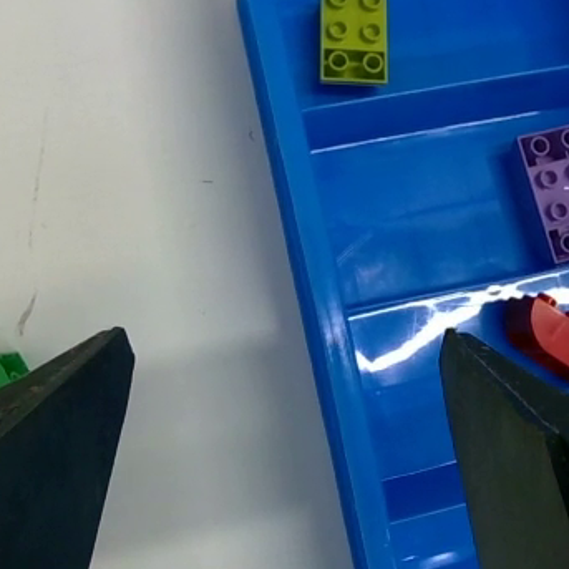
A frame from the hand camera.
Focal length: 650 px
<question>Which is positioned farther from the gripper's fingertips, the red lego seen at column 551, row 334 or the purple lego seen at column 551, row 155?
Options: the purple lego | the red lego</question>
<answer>the purple lego</answer>
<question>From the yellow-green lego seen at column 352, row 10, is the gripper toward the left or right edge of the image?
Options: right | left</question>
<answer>left</answer>
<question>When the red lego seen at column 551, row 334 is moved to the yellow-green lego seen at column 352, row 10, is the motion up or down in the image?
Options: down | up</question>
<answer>up</answer>
